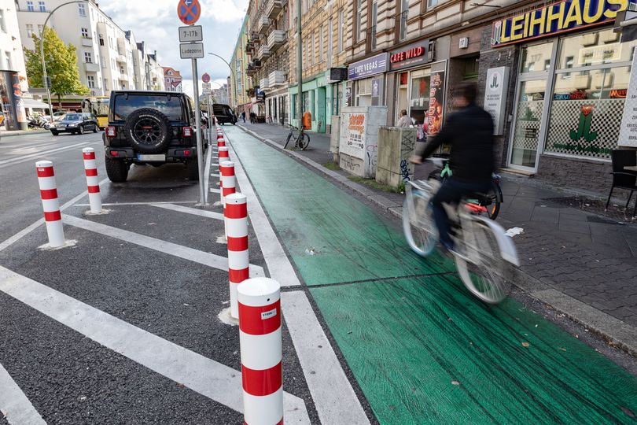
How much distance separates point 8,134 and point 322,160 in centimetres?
2732

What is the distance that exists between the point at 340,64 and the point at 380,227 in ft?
69.4

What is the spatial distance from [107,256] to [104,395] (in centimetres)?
269

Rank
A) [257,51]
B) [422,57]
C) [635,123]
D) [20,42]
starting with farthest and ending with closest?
[257,51] → [20,42] → [422,57] → [635,123]

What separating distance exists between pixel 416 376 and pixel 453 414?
36cm

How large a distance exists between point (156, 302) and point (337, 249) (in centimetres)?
225

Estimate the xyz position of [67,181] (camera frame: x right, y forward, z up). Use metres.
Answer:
(-6.07, 10.05, 0.75)

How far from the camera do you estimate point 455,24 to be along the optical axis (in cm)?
1273

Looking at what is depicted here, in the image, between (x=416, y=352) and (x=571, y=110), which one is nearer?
(x=416, y=352)

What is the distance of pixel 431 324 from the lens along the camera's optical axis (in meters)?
3.35

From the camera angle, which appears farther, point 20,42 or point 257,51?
point 257,51

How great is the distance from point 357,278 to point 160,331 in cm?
193

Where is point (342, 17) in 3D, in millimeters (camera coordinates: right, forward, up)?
(1423, 24703, 11547)

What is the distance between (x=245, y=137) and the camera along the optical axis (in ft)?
88.7

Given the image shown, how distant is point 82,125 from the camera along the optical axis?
31250 millimetres

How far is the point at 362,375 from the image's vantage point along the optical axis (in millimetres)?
2715

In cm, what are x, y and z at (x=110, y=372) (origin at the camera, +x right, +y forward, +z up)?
(-136, 271, -104)

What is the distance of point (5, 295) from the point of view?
3.83 metres

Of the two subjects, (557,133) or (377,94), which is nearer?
(557,133)

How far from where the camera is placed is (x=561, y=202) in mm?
7621

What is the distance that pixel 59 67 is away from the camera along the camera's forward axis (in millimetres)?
49500

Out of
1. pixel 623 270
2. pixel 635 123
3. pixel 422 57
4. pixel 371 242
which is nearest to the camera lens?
pixel 623 270

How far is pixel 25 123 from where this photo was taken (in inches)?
1395
